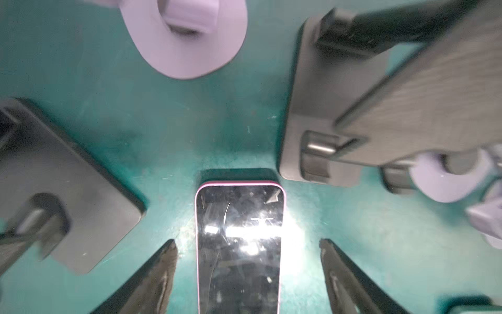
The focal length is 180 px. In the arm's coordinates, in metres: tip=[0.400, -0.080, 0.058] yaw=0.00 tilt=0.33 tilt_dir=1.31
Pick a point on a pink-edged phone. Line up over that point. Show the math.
Pink-edged phone: at (238, 212)
Going straight down, the gripper lands at: (240, 209)
Offset right in the image ≈ -0.002 m
Offset up in the image ≈ -0.001 m
Image right, in the arm's axes = (cos(yaw), sin(yaw)) = (cos(0.00), sin(0.00)) = (1.000, 0.000)
Image up, in the arm's axes = (-sin(yaw), cos(yaw)) = (0.000, 1.000)
Move = offset right × image right + offset up × image up = -0.002 × (1.000, 0.000) + (-0.001) × (0.000, 1.000) = (-0.002, -0.001) m
Goal = tip + move = (0.400, -0.080) + (-0.002, -0.001) = (0.398, -0.081) m
Length of the move = √((-0.002)² + (-0.001)²) = 0.002 m
Lined up before the move (within 0.02 m)? 0.002 < 0.02, so yes
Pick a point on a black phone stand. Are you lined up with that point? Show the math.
Black phone stand: at (312, 95)
Going straight down, the gripper lands at: (240, 209)
Offset right in the image ≈ 0.054 m
Offset up in the image ≈ 0.084 m
Image right, in the arm's axes = (cos(yaw), sin(yaw)) = (cos(0.00), sin(0.00)) = (1.000, 0.000)
Image up, in the arm's axes = (-sin(yaw), cos(yaw)) = (0.000, 1.000)
Move = offset right × image right + offset up × image up = 0.054 × (1.000, 0.000) + 0.084 × (0.000, 1.000) = (0.054, 0.084) m
Goal = tip + move = (0.400, -0.080) + (0.054, 0.084) = (0.454, 0.004) m
Length of the move = √(0.054² + 0.084²) = 0.100 m
Lined up (within 0.02 m)? 0.100 ≥ 0.02, so no
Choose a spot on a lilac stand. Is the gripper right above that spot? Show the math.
Lilac stand: at (190, 48)
Going straight down, the gripper lands at: (240, 209)
Offset right in the image ≈ -0.035 m
Offset up in the image ≈ 0.113 m
Image right, in the arm's axes = (cos(yaw), sin(yaw)) = (cos(0.00), sin(0.00)) = (1.000, 0.000)
Image up, in the arm's axes = (-sin(yaw), cos(yaw)) = (0.000, 1.000)
Move = offset right × image right + offset up × image up = -0.035 × (1.000, 0.000) + 0.113 × (0.000, 1.000) = (-0.035, 0.113) m
Goal = tip + move = (0.400, -0.080) + (-0.035, 0.113) = (0.365, 0.033) m
Length of the move = √((-0.035)² + 0.113²) = 0.118 m
Lined up (within 0.02 m)? 0.118 ≥ 0.02, so no
